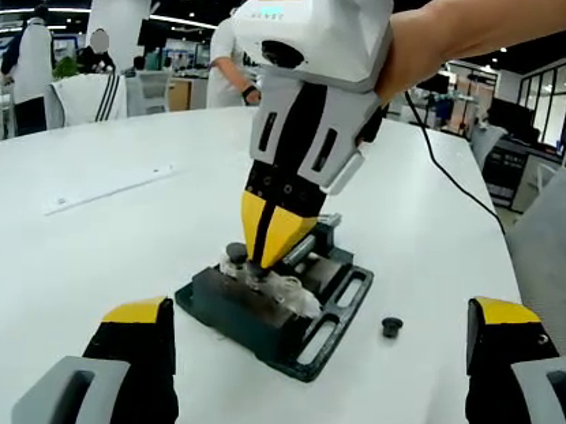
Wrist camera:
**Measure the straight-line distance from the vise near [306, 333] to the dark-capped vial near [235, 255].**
84 millimetres

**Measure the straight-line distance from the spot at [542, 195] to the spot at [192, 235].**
529 millimetres

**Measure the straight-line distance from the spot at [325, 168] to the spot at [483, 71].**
7004 millimetres

